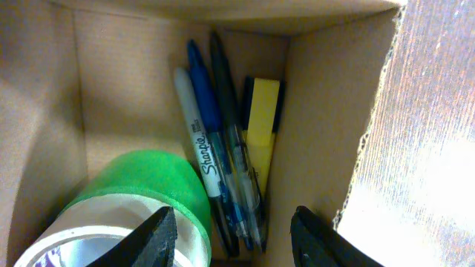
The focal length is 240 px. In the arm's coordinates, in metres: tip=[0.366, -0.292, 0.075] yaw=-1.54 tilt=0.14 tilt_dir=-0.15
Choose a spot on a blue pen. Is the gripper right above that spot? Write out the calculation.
Blue pen: at (208, 107)
Going straight down, the gripper lands at: (235, 154)
Gap right in the image ≈ -0.016 m
Gap up in the image ≈ 0.030 m
Image right, in the arm's axes = (cos(yaw), sin(yaw)) = (cos(-1.54), sin(-1.54)) = (0.031, -1.000)
Image up, in the arm's axes = (-sin(yaw), cos(yaw)) = (1.000, 0.031)
Move = gap right * image right + gap up * image up = -0.016 * (0.031, -1.000) + 0.030 * (1.000, 0.031) = (0.030, 0.017) m
New position = tip + move = (0.366, -0.292) + (0.030, 0.017) = (0.396, -0.275) m
Distance to move = sqrt(0.030^2 + 0.017^2) = 0.034 m
Lined up (within 0.02 m)? 0.034 >= 0.02, so no
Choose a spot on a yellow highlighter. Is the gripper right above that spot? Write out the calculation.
Yellow highlighter: at (263, 99)
Going straight down, the gripper lands at: (235, 154)
Gap right in the image ≈ 0.017 m
Gap up in the image ≈ 0.035 m
Image right, in the arm's axes = (cos(yaw), sin(yaw)) = (cos(-1.54), sin(-1.54)) = (0.031, -1.000)
Image up, in the arm's axes = (-sin(yaw), cos(yaw)) = (1.000, 0.031)
Move = gap right * image right + gap up * image up = 0.017 * (0.031, -1.000) + 0.035 * (1.000, 0.031) = (0.036, -0.016) m
New position = tip + move = (0.366, -0.292) + (0.036, -0.016) = (0.402, -0.308) m
Distance to move = sqrt(0.036^2 + (-0.016)^2) = 0.039 m
Lined up (within 0.02 m)? 0.039 >= 0.02, so no
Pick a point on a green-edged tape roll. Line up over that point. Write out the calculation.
Green-edged tape roll: at (151, 173)
Going straight down, the gripper lands at: (235, 154)
Gap right in the image ≈ -0.049 m
Gap up in the image ≈ -0.004 m
Image right, in the arm's axes = (cos(yaw), sin(yaw)) = (cos(-1.54), sin(-1.54)) = (0.031, -1.000)
Image up, in the arm's axes = (-sin(yaw), cos(yaw)) = (1.000, 0.031)
Move = gap right * image right + gap up * image up = -0.049 * (0.031, -1.000) + (-0.004) * (1.000, 0.031) = (-0.006, 0.049) m
New position = tip + move = (0.366, -0.292) + (-0.006, 0.049) = (0.360, -0.243) m
Distance to move = sqrt((-0.006)^2 + 0.049^2) = 0.049 m
Lined up before the move (within 0.02 m)? 0.049 >= 0.02, so no
